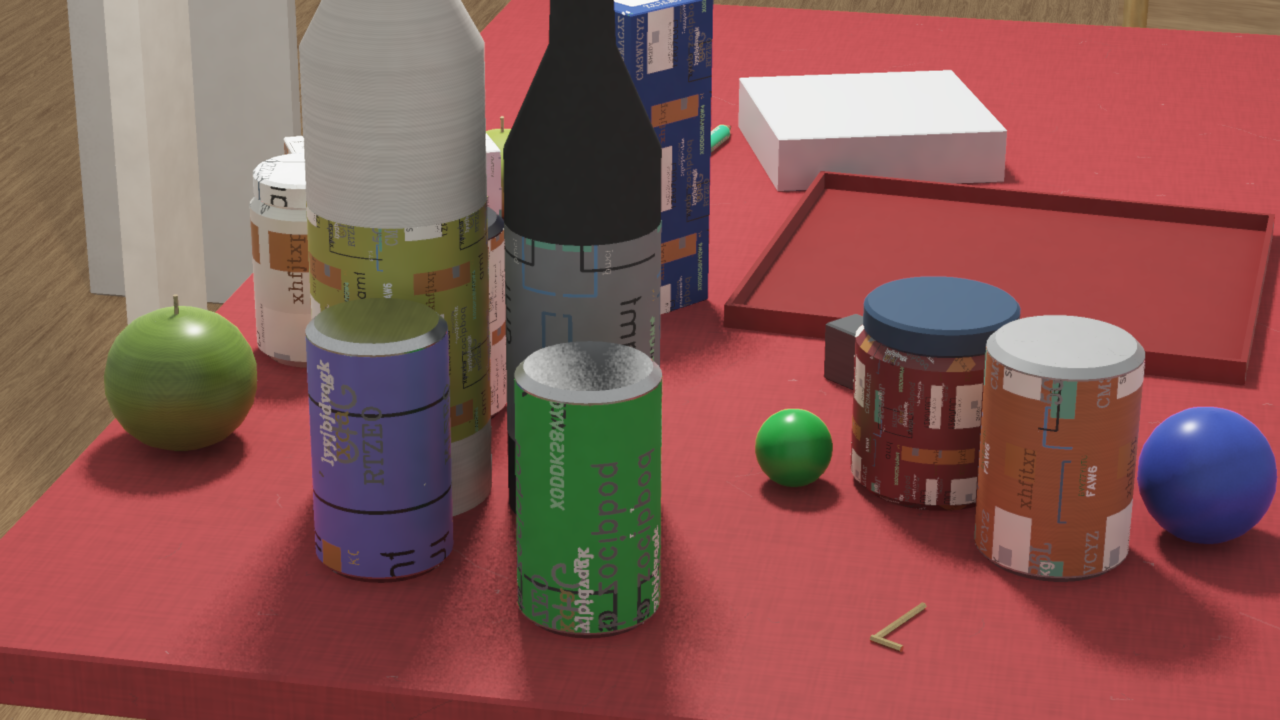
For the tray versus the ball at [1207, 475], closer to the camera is the ball.
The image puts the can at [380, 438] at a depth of 1.2 meters.
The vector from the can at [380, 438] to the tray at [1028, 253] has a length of 0.6 meters.
